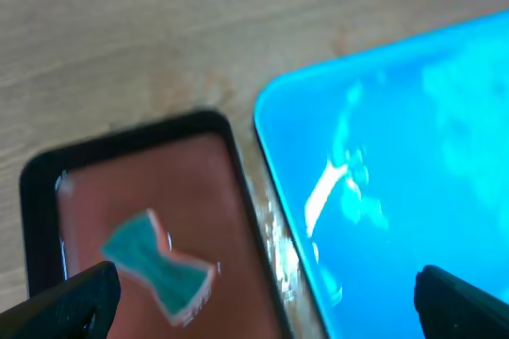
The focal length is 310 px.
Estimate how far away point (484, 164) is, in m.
0.305
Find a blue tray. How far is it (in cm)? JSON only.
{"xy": [418, 141], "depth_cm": 31.2}
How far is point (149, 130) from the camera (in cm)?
28.5
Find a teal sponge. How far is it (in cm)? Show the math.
Pixel: (158, 268)
Edges: (121, 225), (201, 305)
Size in pixels = sqrt((201 - 121)^2 + (305 - 225)^2) = 113 px
Physical size: about 9.5 cm
Depth = focal length * physical size / size in pixels = 310 * 9.5 / 113 = 26.1 cm
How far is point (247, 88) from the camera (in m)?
0.333
